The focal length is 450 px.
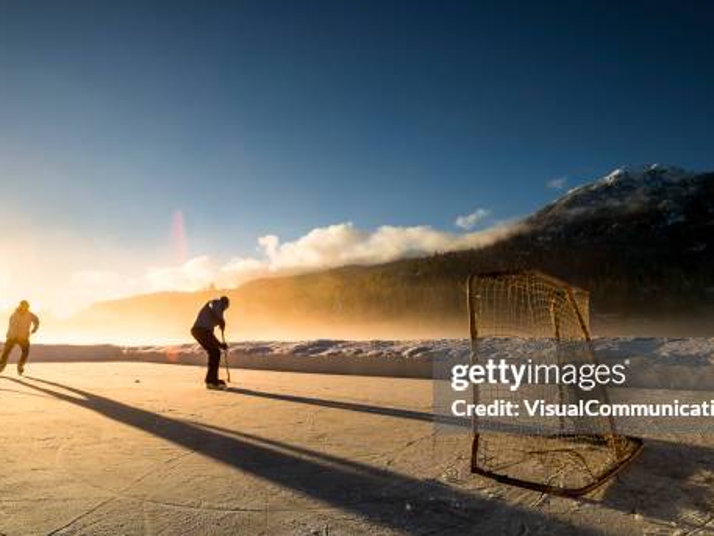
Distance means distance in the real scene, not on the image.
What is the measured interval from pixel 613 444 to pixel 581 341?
88.8 inches

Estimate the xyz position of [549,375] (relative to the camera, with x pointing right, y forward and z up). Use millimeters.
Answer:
(4576, 10703, -2596)

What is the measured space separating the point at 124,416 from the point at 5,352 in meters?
8.95

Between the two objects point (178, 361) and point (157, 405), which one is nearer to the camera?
point (157, 405)

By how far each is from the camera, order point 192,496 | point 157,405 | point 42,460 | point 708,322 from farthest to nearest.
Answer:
point 708,322, point 157,405, point 42,460, point 192,496

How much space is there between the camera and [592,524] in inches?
114

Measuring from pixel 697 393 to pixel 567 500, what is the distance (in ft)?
23.9

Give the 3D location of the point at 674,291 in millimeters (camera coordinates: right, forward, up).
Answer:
(24664, 35383, -1915)

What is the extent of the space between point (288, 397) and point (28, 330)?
9425 mm

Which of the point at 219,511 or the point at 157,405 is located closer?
the point at 219,511

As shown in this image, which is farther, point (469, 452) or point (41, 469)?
point (469, 452)

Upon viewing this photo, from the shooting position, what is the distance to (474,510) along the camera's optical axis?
3.17 meters

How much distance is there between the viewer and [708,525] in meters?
2.85

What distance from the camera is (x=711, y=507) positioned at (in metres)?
3.17

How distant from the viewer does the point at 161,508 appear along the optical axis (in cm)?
315

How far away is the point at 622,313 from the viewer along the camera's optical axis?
34.3 m

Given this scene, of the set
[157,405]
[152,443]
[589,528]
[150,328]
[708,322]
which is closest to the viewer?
[589,528]

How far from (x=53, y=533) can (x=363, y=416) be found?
4691mm

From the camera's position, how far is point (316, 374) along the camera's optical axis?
48.6 ft

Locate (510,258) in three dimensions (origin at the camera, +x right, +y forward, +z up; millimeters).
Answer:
(18170, 53714, 982)

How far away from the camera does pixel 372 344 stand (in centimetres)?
1609

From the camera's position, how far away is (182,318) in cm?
7268

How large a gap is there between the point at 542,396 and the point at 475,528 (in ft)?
23.1
